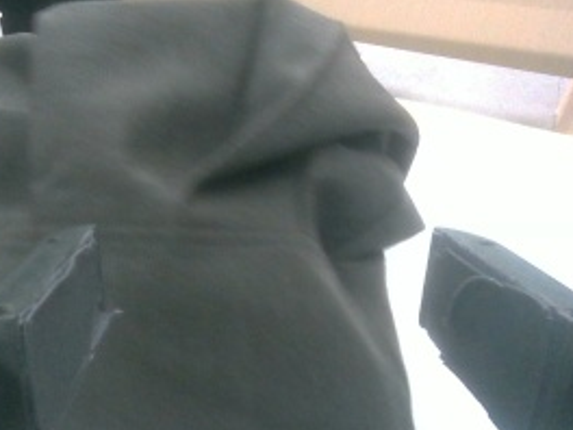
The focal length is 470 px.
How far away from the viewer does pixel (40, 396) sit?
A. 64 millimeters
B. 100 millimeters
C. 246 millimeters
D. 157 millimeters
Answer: A
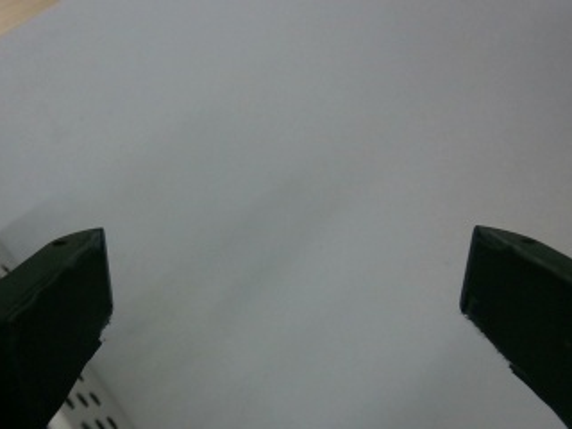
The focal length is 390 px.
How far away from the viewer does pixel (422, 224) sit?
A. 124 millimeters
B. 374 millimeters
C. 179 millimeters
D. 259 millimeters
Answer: D
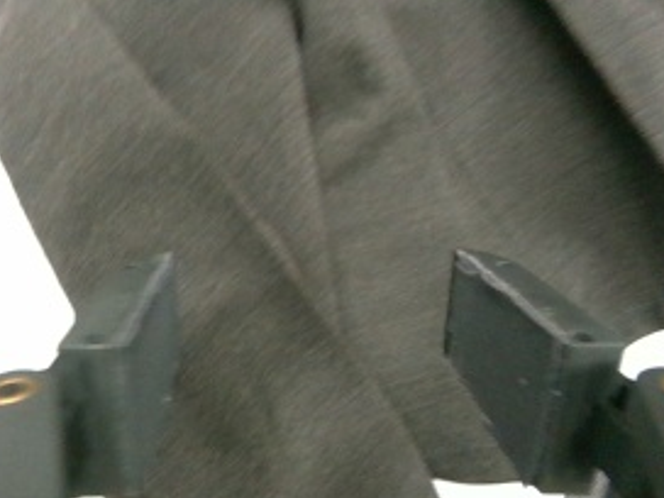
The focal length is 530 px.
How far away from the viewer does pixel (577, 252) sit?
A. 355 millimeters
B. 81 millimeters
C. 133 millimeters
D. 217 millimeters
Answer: D
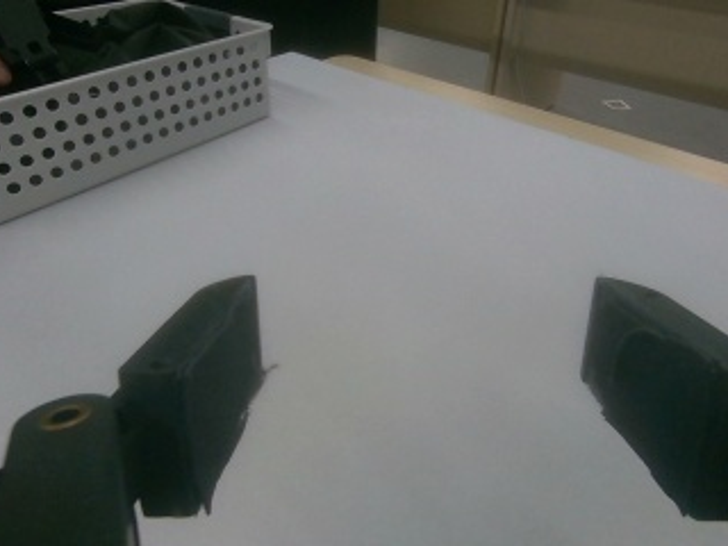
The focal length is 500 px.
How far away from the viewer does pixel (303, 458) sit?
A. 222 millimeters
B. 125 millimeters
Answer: A
